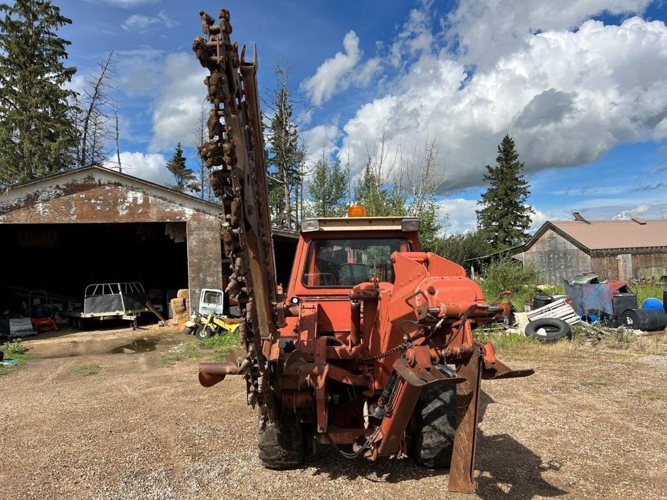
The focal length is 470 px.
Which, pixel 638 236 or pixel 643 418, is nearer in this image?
pixel 643 418

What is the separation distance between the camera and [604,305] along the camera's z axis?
12.3m

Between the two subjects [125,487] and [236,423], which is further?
[236,423]

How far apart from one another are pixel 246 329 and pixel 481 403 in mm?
4414

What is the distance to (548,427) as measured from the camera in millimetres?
5488

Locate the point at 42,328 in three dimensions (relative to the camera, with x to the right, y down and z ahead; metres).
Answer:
(-9.64, 2.60, 15.67)

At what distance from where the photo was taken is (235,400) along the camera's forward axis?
22.4ft

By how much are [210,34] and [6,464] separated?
191 inches

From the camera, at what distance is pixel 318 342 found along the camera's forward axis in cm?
417

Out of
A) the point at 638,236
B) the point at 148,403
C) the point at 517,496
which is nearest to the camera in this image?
the point at 517,496

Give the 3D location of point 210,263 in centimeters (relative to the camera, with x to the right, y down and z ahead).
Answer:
(-381, 43, 1467)

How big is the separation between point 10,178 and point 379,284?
25.0 metres

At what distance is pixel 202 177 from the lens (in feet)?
126

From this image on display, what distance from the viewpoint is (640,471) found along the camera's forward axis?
432 centimetres

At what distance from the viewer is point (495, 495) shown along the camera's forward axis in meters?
3.79

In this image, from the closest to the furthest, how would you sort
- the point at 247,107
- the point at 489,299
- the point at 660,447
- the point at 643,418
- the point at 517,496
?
the point at 247,107 < the point at 517,496 < the point at 660,447 < the point at 643,418 < the point at 489,299

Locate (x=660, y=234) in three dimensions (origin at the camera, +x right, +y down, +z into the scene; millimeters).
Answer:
(20878, -1018, 30156)

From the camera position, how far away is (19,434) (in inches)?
226

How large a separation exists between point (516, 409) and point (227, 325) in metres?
8.70

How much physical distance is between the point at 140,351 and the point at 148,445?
7.11 metres

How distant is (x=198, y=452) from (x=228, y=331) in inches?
322

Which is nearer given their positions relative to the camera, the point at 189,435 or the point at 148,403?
the point at 189,435

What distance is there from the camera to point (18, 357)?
11.2m
